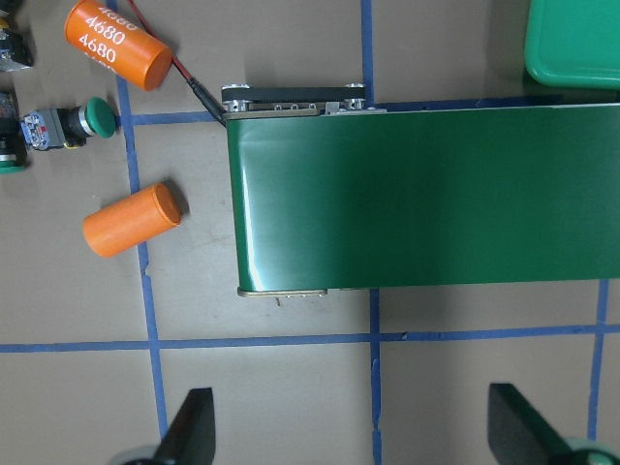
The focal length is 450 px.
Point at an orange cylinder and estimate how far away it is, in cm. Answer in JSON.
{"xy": [98, 31], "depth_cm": 39.0}
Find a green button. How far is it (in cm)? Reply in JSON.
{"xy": [100, 116], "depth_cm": 42.1}
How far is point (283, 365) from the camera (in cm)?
49.3
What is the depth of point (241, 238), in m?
0.392
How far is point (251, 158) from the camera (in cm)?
37.8
